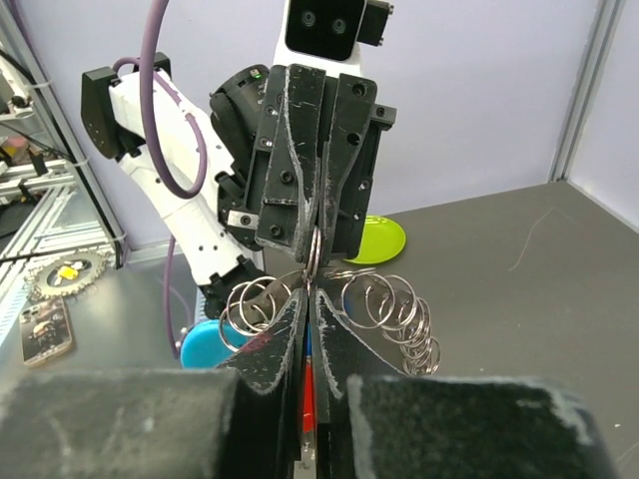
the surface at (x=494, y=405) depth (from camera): 3.2 centimetres
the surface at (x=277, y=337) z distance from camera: 9.5 centimetres
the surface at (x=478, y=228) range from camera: 79.3 centimetres
